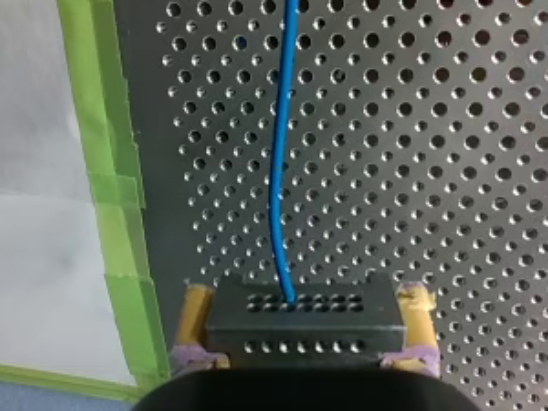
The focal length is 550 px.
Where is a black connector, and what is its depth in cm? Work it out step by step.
Position in the image: (304, 329)
Edges: (206, 325), (400, 318)
Size in the image = sqrt((400 - 206)**2 + (325 - 318)**2) = 194 px
Actual size ~ 3.9 cm
Depth = focal length * actual size / size in the image = 550 * 3.9 / 194 = 11.1 cm
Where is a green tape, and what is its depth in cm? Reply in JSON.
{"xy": [112, 174], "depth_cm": 40.1}
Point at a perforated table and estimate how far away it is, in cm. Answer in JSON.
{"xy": [503, 174], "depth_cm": 33.8}
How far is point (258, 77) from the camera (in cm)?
33.9
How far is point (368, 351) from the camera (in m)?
0.110
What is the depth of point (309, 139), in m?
0.355
